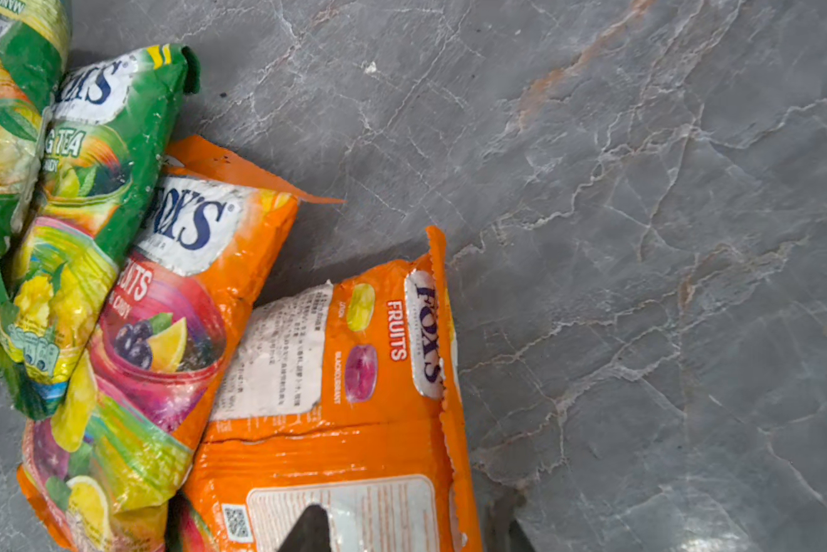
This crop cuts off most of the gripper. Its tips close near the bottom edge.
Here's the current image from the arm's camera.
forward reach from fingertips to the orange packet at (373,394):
44mm.
